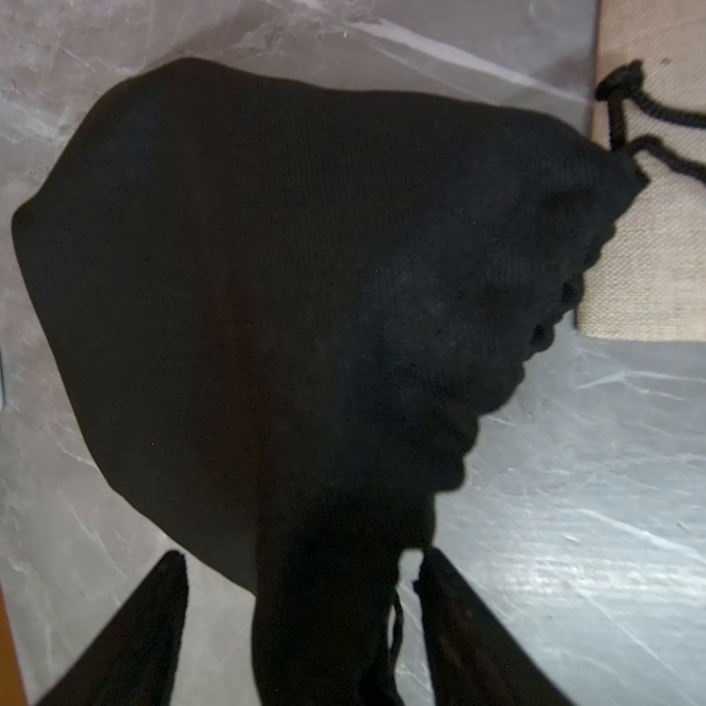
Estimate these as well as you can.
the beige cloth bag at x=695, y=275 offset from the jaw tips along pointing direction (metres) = 0.052
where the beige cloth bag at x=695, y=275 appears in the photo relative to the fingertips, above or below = above
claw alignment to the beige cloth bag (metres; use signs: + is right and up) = (+0.117, +0.052)
